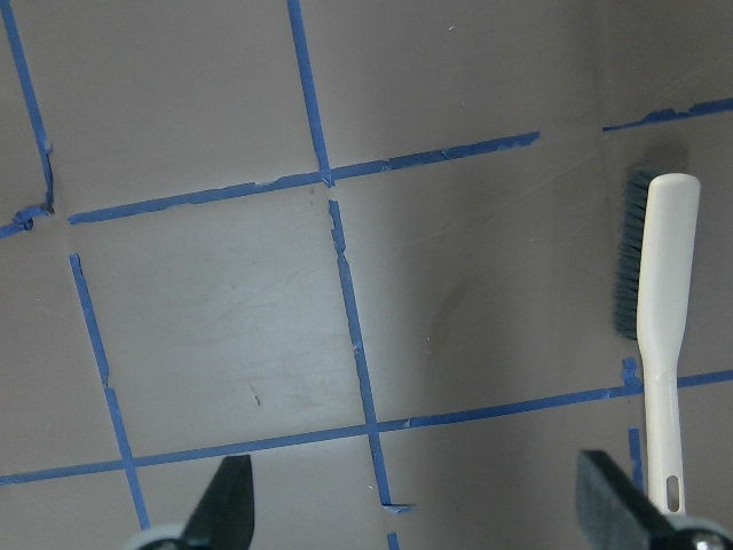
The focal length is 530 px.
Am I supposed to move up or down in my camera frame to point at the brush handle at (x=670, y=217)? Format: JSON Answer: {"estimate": "up"}
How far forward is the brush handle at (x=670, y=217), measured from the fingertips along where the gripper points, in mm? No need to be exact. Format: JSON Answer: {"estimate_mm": 257}
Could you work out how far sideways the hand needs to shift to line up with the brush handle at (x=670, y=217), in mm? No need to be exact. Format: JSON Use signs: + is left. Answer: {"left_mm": -215}
